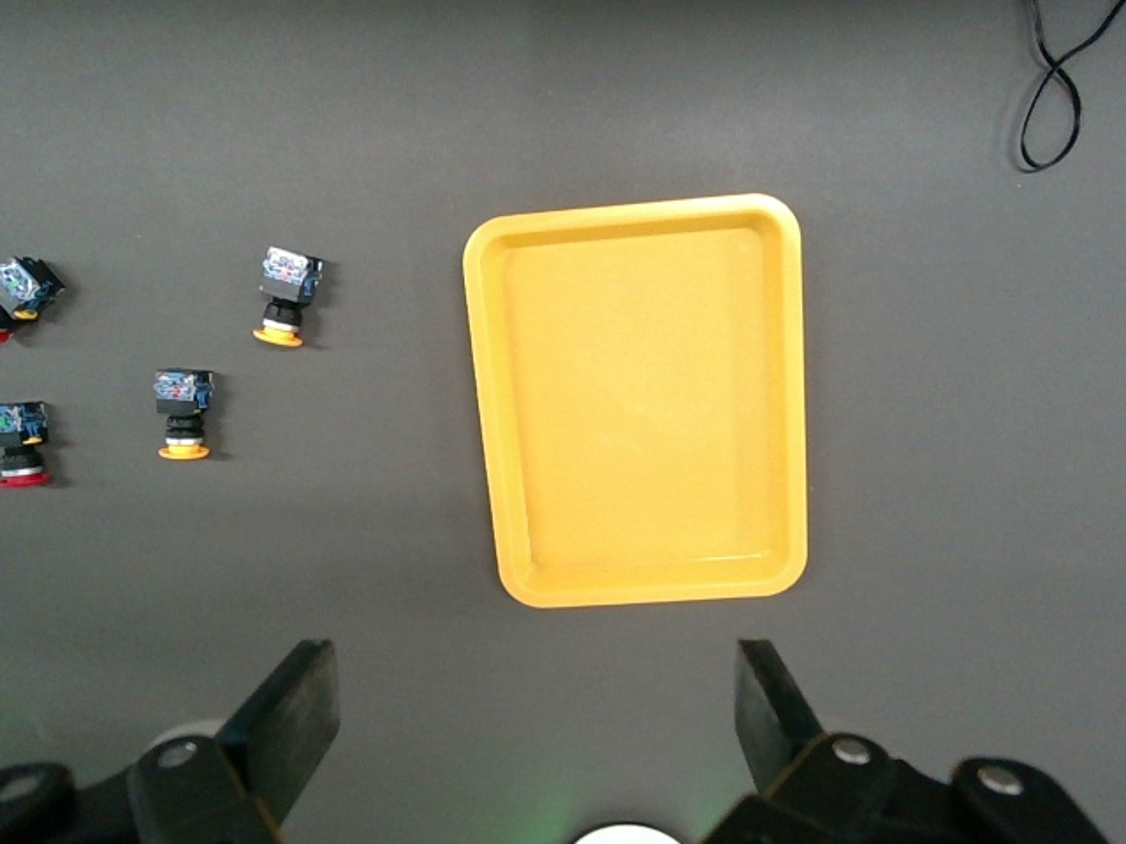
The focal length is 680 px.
The real width of the yellow tray is roughly 26.4 centimetres.
